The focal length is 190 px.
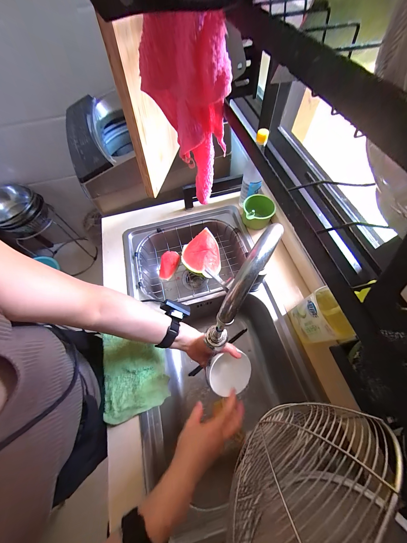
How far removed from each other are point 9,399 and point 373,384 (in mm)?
421

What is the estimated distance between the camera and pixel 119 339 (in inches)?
19.58

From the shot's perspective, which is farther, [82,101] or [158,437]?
[82,101]

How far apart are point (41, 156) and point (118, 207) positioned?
0.991 meters

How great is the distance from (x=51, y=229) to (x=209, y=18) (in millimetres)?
1814

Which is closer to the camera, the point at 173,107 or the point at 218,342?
the point at 173,107

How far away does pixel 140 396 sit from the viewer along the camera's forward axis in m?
0.437

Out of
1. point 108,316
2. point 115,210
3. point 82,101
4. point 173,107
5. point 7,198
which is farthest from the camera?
point 7,198

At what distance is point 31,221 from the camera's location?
1.166 m

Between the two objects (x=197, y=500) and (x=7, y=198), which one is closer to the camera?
(x=197, y=500)

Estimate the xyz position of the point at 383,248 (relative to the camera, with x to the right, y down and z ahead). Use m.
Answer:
(0.381, -0.049, 0.395)

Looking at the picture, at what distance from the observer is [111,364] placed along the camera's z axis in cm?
46.8

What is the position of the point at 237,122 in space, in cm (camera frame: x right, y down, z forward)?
(3.5, -15.6, 19.5)

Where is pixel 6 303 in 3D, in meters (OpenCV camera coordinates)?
(-0.202, 0.033, 0.192)

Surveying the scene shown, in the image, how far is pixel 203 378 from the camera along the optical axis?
62.9 cm

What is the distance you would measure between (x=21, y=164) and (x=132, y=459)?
68.89 inches

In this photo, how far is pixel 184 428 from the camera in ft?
1.174

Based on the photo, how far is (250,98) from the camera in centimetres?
46.5

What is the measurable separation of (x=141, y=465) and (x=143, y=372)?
0.172 m

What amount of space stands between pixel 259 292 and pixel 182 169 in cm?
52.1

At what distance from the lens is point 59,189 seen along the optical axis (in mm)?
1383

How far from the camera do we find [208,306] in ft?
1.934

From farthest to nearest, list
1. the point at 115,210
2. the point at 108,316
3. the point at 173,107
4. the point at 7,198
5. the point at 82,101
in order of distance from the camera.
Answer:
the point at 7,198, the point at 82,101, the point at 115,210, the point at 108,316, the point at 173,107
